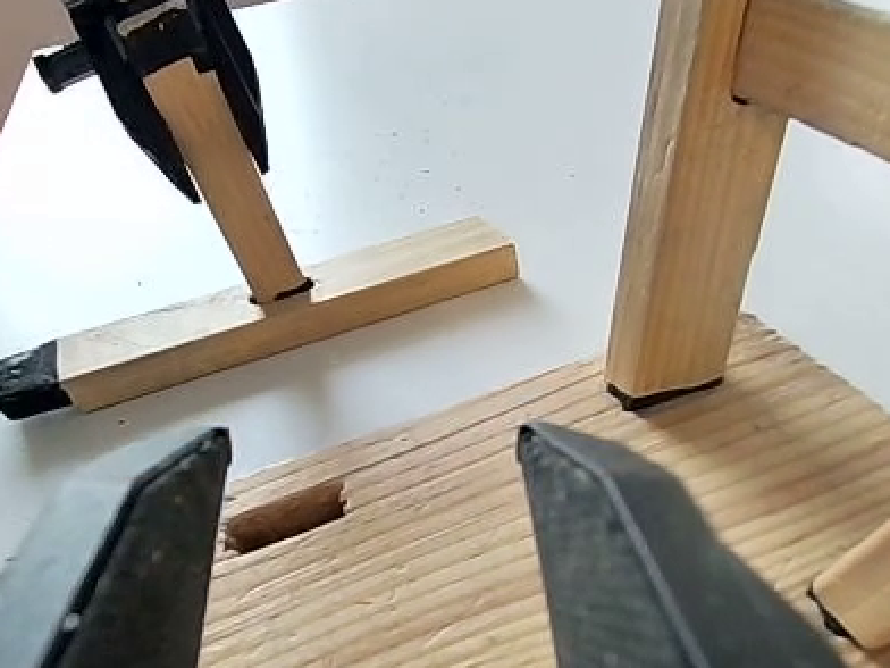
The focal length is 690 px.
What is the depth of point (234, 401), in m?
0.290
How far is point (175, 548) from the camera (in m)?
0.081
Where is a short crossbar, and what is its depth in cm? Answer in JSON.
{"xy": [225, 160], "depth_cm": 28.1}
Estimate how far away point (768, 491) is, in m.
0.191
